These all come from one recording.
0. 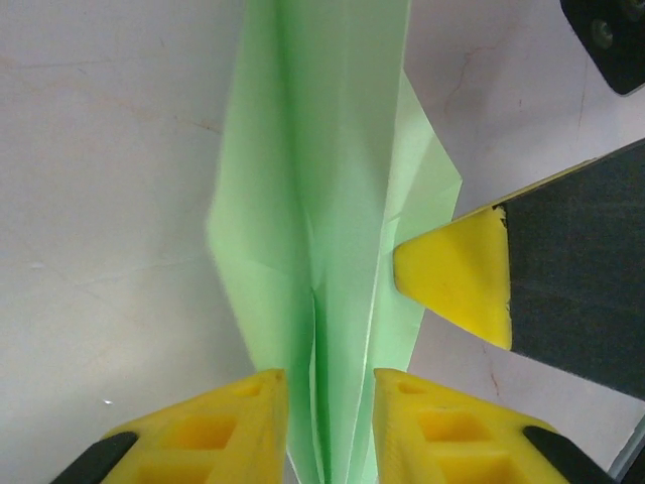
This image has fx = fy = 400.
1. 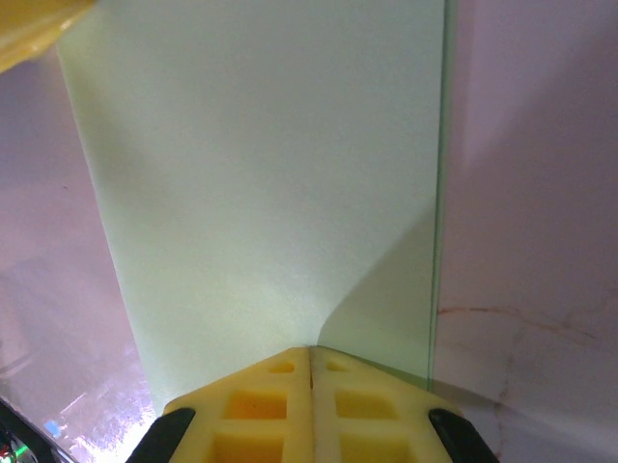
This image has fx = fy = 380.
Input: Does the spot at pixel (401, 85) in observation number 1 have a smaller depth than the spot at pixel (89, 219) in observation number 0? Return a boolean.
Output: true
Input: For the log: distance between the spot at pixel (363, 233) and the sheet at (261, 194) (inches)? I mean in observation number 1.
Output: 0.9
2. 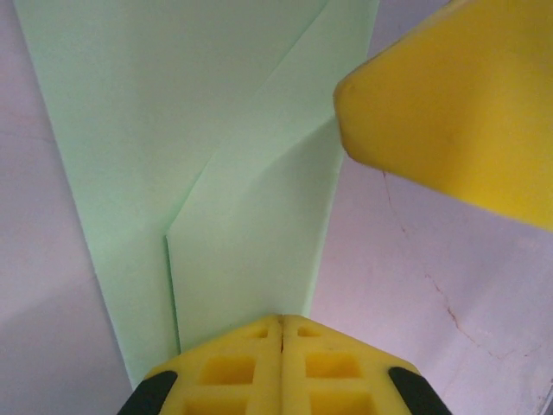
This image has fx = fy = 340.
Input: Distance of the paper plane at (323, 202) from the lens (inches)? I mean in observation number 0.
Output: 4.8
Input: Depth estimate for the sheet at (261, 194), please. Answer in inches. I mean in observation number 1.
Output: 3.1
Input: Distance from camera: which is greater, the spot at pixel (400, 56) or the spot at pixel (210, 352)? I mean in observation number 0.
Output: spot at pixel (400, 56)
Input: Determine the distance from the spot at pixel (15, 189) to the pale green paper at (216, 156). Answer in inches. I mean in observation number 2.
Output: 1.6
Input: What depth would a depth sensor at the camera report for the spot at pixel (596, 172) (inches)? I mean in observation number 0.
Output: 3.3
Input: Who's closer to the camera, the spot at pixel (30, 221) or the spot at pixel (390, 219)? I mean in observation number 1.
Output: spot at pixel (390, 219)
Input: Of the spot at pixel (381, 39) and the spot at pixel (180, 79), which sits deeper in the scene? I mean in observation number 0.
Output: spot at pixel (381, 39)
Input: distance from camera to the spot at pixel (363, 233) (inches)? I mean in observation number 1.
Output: 2.8
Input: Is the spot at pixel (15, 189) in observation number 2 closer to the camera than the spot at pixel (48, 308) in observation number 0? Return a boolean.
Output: true
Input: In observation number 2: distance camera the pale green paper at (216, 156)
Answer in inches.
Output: 3.2
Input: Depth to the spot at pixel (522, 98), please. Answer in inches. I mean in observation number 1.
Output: 2.0
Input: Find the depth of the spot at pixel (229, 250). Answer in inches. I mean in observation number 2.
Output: 3.3
